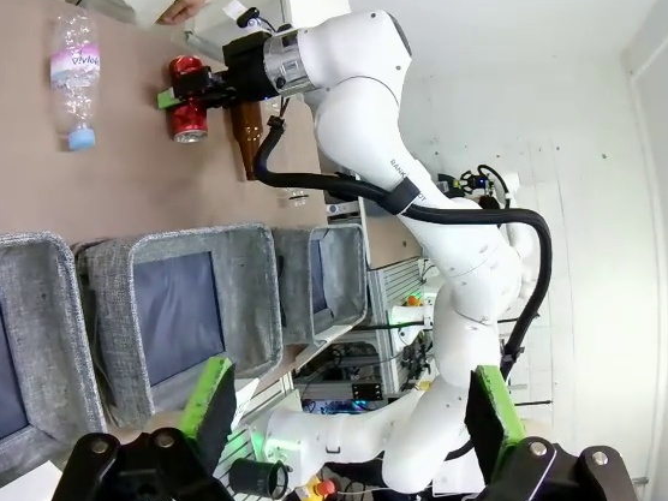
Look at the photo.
distance from camera to the point at <81, 487>:
0.079 m
depth reading for the point at <652, 362>:
2.867 m
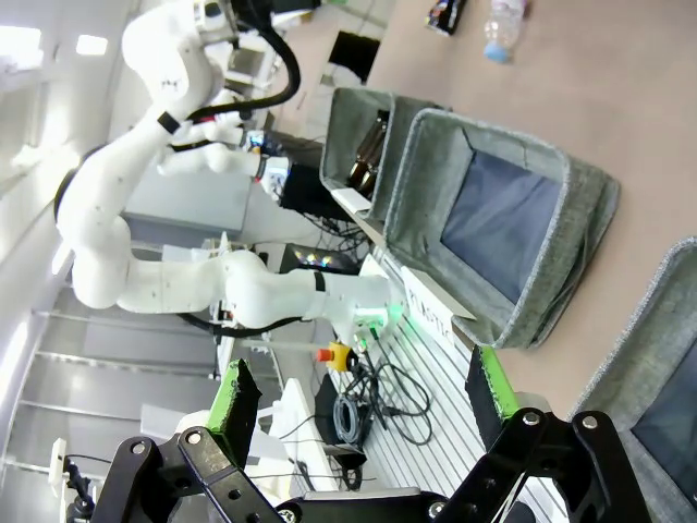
distance from camera to the point at <45, 145>:
2.650 m
depth reading for the point at <363, 471>:
0.966 m
